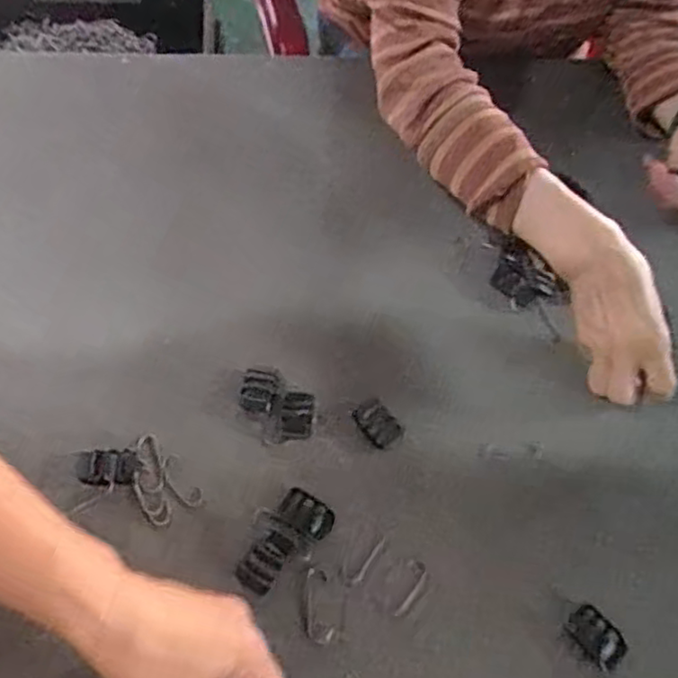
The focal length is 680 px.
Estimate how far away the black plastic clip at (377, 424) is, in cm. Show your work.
Edge pixels: (359, 404), (394, 443)
True size ≈ 3.9 cm
Size in the image = sqrt((394 - 359)^2 + (443 - 404)^2) = 52 px
Distance = focal length * true size / size in the image = 680 * 3.9 / 52 = 51.0 cm
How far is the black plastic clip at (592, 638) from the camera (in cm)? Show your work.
Edge pixels: (570, 612), (620, 663)
True size ≈ 4.5 cm
Size in the image = sqrt((620 - 570)^2 + (663 - 612)^2) = 71 px
Distance = focal length * true size / size in the image = 680 * 4.5 / 71 = 43.1 cm
